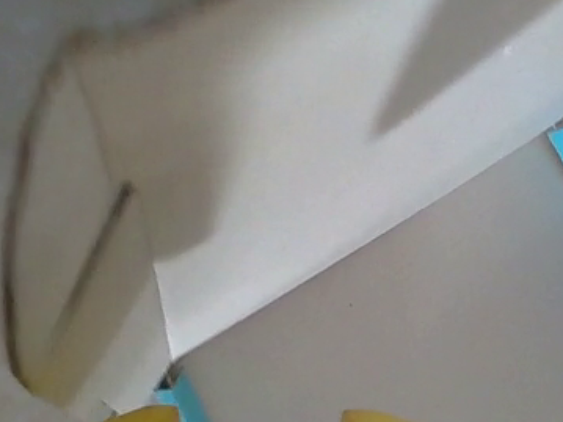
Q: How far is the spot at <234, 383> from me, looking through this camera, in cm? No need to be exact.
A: Roughly 22 cm from the viewpoint.
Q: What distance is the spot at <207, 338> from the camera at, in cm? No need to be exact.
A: It's roughly 22 cm from the lens.
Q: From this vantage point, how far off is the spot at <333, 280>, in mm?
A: Estimated at 238 mm.
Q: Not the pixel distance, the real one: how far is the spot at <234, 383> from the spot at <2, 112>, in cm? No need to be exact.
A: ~12 cm
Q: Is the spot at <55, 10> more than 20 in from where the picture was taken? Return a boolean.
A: False
